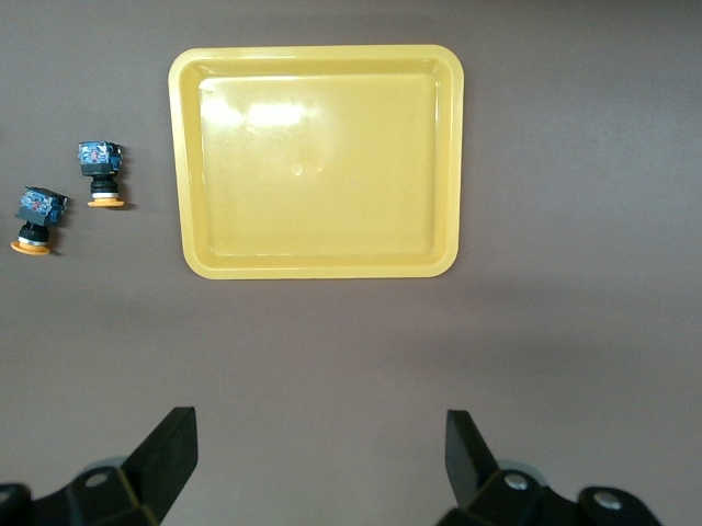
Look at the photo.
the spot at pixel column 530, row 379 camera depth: 569mm
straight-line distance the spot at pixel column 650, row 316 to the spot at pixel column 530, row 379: 176mm
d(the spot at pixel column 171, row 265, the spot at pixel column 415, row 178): 330mm
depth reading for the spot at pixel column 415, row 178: 523mm
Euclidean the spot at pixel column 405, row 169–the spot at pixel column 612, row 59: 272mm
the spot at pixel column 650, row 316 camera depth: 551mm
